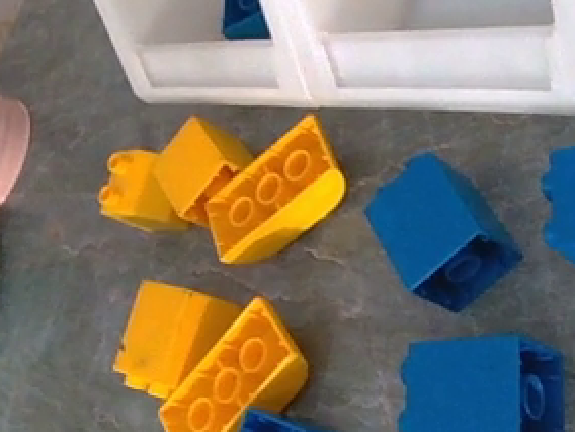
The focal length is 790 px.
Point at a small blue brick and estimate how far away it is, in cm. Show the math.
Location: (438, 230)
Edges: (396, 178), (481, 292)
Size in pixels = sqrt((481 - 396)**2 + (292 - 178)**2) = 142 px
Real size ~ 4.9 cm
Distance = focal length * real size / size in pixels = 790 * 4.9 / 142 = 27.3 cm
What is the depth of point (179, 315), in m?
0.313
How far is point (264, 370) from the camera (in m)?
0.294
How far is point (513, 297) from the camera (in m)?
0.268
